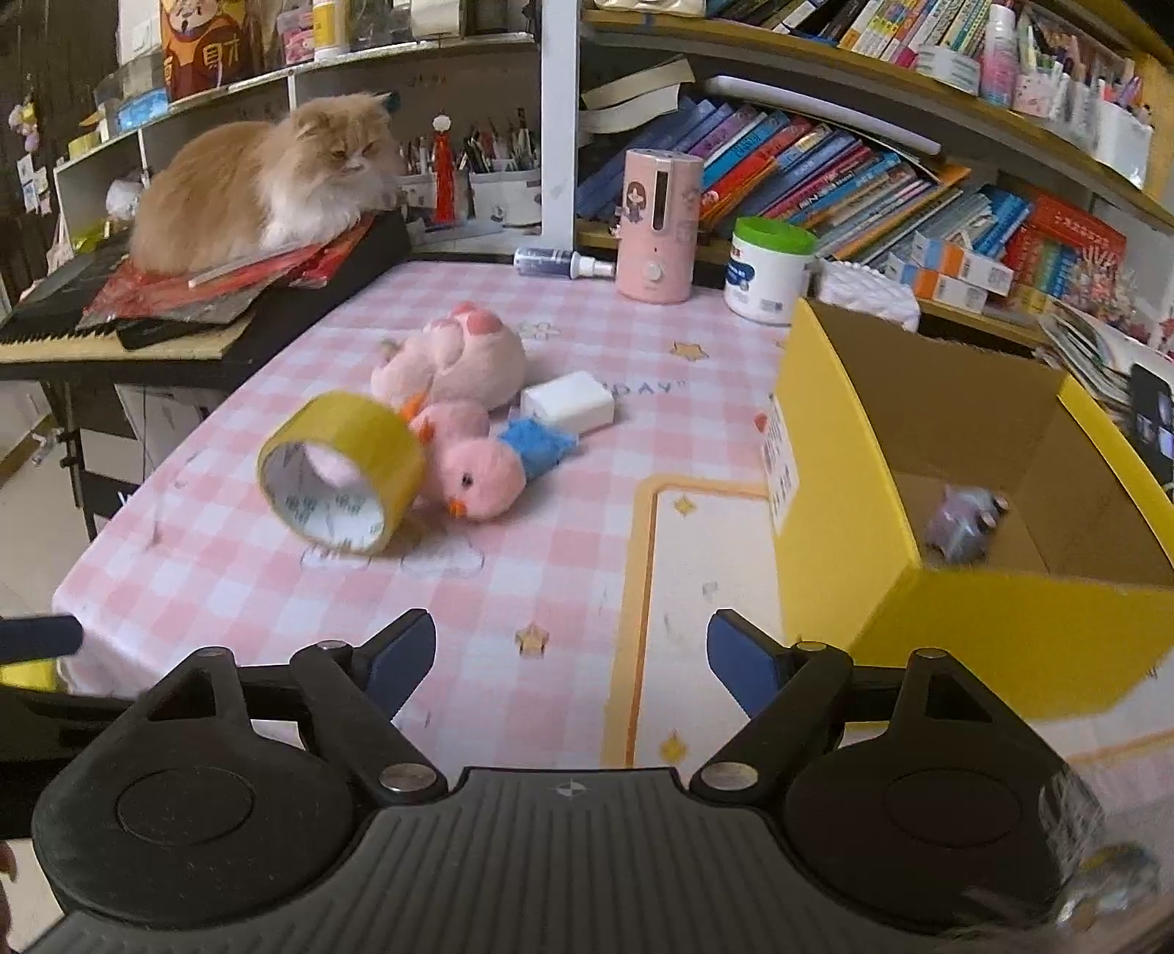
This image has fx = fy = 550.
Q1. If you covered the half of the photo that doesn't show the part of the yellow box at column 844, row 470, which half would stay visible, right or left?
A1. right

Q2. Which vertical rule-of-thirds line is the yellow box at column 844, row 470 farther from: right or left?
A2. left

